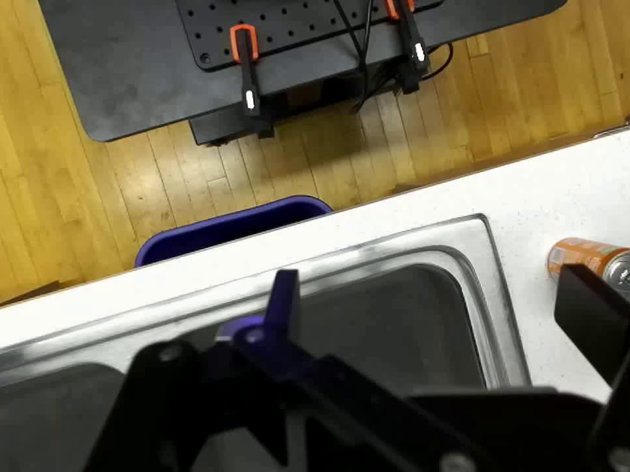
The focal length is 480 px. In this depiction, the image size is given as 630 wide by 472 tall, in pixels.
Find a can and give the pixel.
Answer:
(586, 255)

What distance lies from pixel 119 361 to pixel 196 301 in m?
0.11

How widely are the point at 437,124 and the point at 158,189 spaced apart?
79.9cm

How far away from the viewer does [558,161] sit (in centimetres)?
54.5

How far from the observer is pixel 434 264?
1.750ft

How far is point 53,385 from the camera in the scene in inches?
25.04

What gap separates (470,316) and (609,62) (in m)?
1.20

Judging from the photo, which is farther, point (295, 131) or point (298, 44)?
point (295, 131)

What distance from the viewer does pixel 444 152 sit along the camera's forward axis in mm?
1356

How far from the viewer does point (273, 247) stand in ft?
1.70

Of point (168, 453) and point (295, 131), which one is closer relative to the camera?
point (168, 453)

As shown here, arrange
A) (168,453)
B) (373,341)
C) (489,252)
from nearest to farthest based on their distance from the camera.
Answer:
(168,453) → (489,252) → (373,341)

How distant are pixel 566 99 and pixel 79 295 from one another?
135.0cm

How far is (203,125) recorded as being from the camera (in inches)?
49.27

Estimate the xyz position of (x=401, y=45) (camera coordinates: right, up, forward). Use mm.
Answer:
(100, 220, 551)

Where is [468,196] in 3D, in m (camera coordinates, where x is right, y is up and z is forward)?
(0.175, 0.044, 0.539)

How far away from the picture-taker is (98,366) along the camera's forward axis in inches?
21.18

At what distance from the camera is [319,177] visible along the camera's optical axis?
53.48 inches
